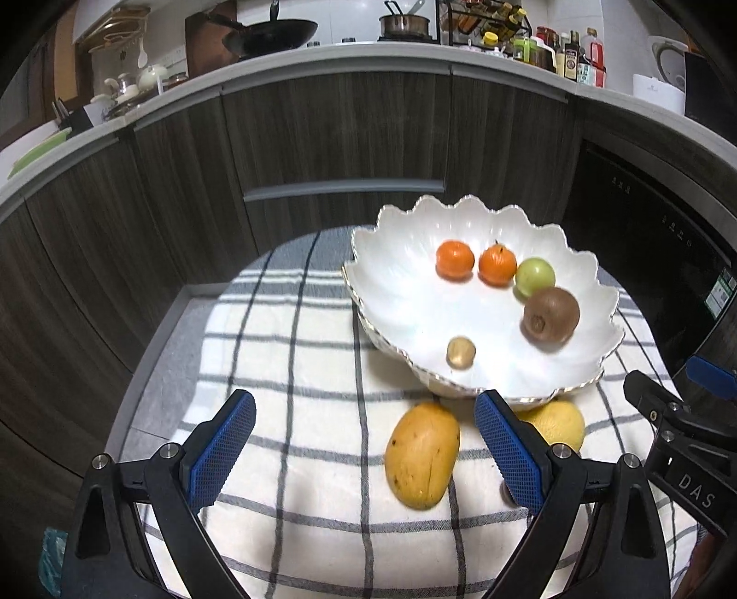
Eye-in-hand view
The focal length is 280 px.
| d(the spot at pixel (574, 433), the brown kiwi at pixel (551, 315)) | 11.4 cm |
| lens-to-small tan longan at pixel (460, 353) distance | 22.2 cm |
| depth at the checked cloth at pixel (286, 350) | 26.3 cm |
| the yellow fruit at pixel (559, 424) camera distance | 14.7 cm |
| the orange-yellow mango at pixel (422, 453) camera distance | 16.1 cm |
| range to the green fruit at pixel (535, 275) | 25.8 cm |
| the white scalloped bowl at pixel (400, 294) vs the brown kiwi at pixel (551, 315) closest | the brown kiwi |
